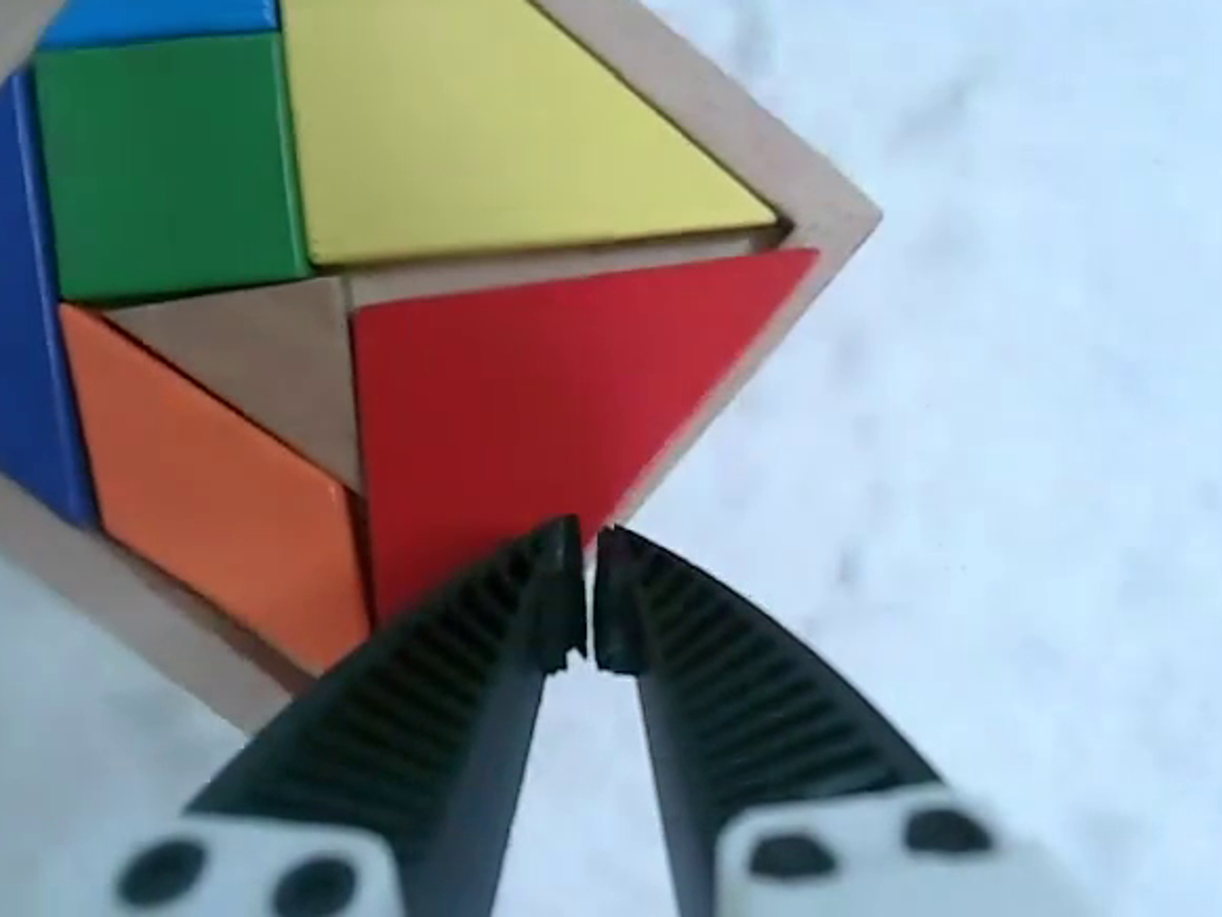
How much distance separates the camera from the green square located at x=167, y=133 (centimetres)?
13.8 cm
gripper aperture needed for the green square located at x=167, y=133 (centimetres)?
3.6 cm
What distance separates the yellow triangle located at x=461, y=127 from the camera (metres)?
0.140 m
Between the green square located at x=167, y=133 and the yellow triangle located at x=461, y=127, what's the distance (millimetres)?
42 mm
